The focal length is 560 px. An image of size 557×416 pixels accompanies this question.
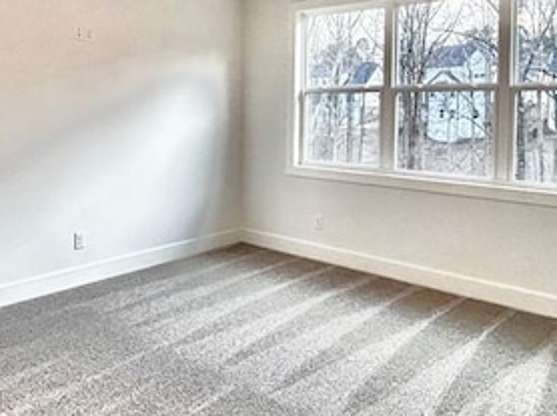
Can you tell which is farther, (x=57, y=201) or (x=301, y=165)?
(x=301, y=165)

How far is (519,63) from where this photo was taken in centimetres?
408

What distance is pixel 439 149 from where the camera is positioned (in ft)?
14.8

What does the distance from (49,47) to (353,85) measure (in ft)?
8.34

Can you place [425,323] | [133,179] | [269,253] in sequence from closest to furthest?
[425,323], [133,179], [269,253]

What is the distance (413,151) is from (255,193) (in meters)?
1.65

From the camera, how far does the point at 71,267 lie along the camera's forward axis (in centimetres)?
416

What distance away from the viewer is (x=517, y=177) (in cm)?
417

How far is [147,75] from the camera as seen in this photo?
450 centimetres

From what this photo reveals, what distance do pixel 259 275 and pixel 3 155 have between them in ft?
7.18

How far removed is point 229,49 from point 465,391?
3.59 metres

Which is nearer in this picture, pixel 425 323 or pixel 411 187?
pixel 425 323

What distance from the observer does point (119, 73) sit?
4.27 metres

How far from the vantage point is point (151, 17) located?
445cm

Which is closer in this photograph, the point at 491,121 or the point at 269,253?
the point at 491,121

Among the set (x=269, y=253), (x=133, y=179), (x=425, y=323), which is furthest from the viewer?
(x=269, y=253)

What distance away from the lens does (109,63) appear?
4.18m

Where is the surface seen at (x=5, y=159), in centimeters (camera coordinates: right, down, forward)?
(-187, -34, 361)

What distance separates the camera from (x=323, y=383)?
2999mm

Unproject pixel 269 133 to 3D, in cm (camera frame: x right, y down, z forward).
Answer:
(-11, -75, 539)

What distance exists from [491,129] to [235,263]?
7.56ft

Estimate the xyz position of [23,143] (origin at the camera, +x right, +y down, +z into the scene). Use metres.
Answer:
(-1.79, -0.46, 3.70)

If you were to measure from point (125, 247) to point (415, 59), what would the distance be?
2790 millimetres
